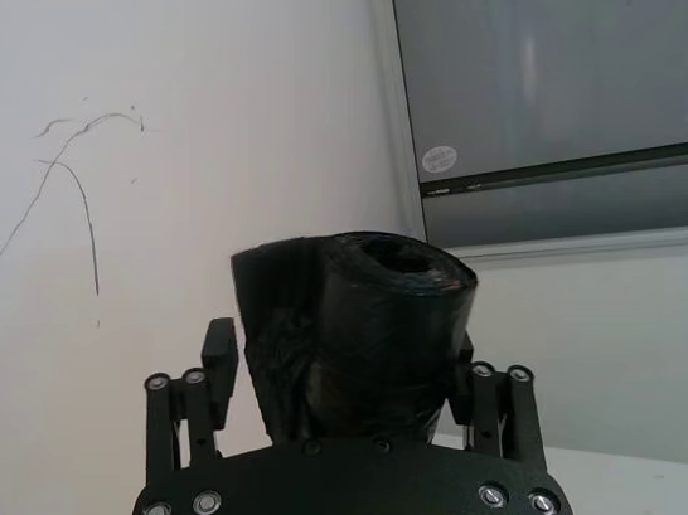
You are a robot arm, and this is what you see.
Give the range difference of the surface at (407, 102) relative to the surface at (114, 358). Measure in m. No need to be exact.
0.62
Depth reading at the surface at (529, 281)? Measure in m. No need to be exact.
0.76
Along the viewing direction, how far away is the surface at (144, 393)? Measure in m. No need to be exact.
0.41
Which is the far one, the surface at (391, 212) or the surface at (126, 22)?
surface at (391, 212)
distance camera the surface at (518, 97)
Measure in m. No need to be exact.
0.94
What distance is there between the surface at (518, 97) and the surface at (126, 22)? Measure in m. No need to be exact.
0.75
